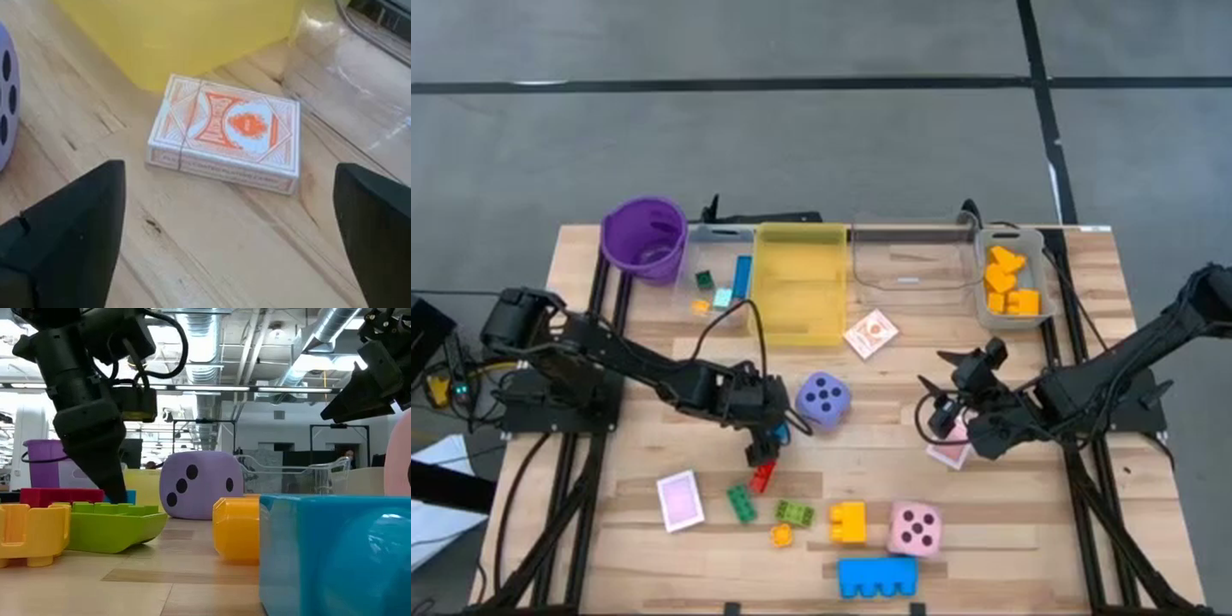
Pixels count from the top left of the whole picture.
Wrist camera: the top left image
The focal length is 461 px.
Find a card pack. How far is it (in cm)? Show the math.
Position in the image: (227, 134)
Edges: (157, 118), (300, 150)
Apparent size = √((300 − 157)² + (150 − 118)²) = 147 px
True size ≈ 9.0 cm
Distance from the camera = focal length × true size / apparent size = 461 × 9.0 / 147 = 28.2 cm
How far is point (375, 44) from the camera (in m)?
0.409
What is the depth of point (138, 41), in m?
0.299
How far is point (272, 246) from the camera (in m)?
0.253
